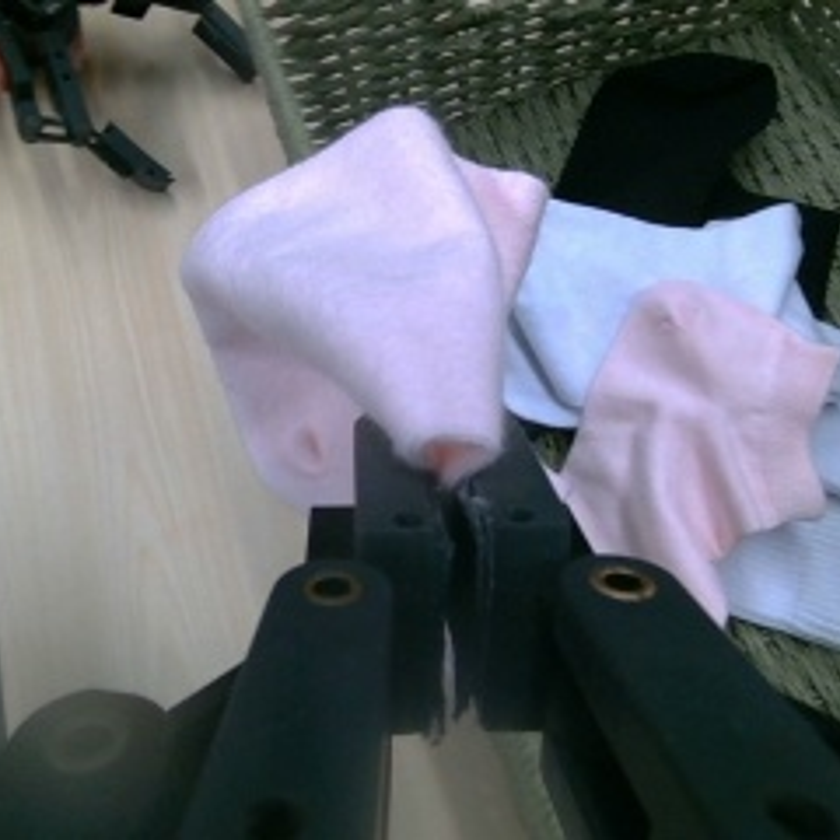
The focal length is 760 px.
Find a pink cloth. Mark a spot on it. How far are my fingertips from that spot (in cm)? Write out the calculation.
Where the fingertips would meet: pixel (423, 463), depth ~ 11.2 cm
Pink cloth: pixel (691, 474), depth ~ 26.6 cm
Forward = object depth - fingertip depth = 26.6 - 11.2 = 15.4 cm
Right of the fingertips ~ 10.6 cm
Down from the fingertips ~ 1.3 cm
Straight-line distance = sqrt(forward**2 + right**2 + down**2) = sqrt(15.4**2 + 10.6**2 + 1.3**2) = 18.7 cm
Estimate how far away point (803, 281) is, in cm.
31.3
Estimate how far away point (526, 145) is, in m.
0.36
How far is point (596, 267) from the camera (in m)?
0.29
